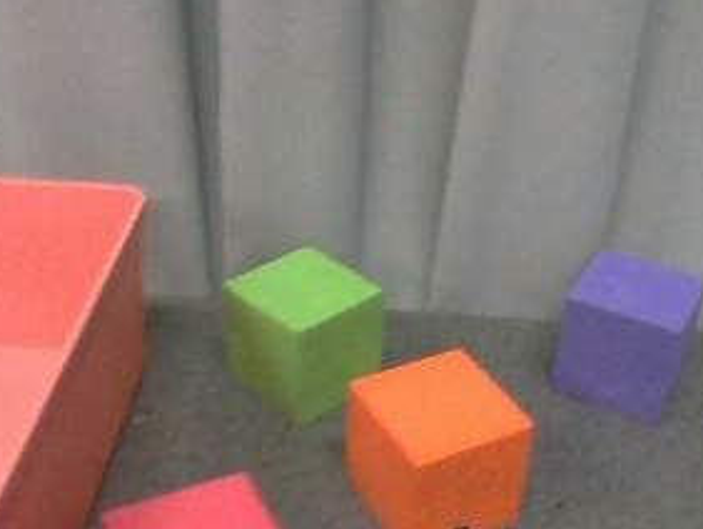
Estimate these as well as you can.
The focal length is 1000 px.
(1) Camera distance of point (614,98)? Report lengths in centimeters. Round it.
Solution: 52 centimeters
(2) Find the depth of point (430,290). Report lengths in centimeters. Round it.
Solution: 60 centimeters
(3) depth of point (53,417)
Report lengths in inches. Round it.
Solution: 15 inches
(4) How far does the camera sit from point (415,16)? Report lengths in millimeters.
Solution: 535 millimeters
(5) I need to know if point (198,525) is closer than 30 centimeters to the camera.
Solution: no
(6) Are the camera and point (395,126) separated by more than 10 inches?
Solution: yes
